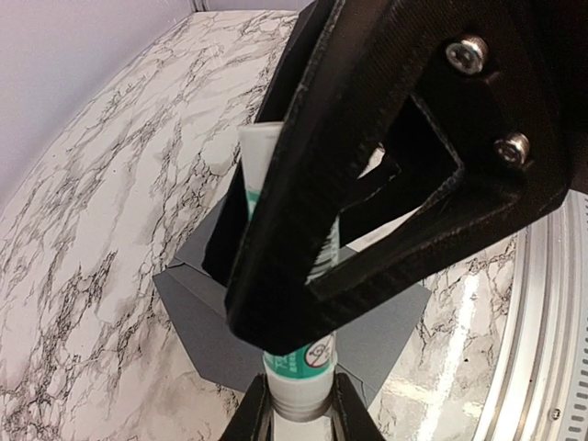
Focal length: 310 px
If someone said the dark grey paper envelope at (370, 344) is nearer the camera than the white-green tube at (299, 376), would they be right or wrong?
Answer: wrong
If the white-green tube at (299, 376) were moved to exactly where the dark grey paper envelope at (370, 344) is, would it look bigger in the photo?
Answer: no
